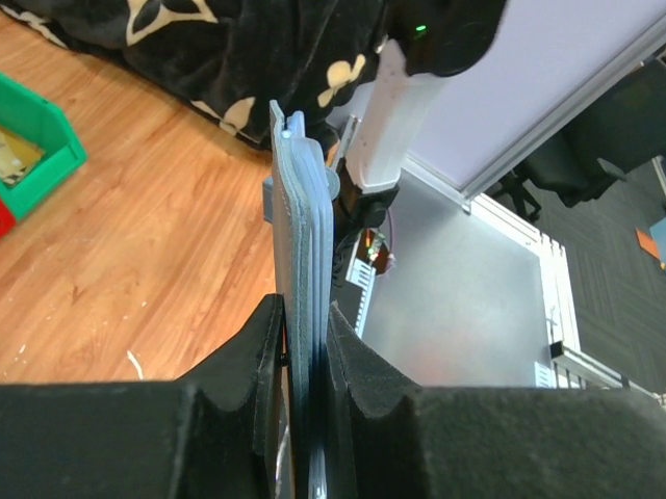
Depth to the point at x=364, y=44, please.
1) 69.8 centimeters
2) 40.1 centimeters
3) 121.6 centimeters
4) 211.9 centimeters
1) 69.8 centimeters
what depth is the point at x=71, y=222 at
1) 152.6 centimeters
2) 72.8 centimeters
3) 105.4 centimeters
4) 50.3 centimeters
4) 50.3 centimeters
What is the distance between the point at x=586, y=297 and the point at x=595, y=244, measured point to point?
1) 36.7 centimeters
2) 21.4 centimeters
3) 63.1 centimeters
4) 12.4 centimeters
3) 63.1 centimeters
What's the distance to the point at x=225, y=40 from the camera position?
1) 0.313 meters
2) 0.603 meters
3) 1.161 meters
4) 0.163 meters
2) 0.603 meters
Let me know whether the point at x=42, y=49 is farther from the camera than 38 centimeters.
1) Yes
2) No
1) Yes
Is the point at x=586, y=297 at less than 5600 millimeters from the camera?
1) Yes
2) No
1) Yes
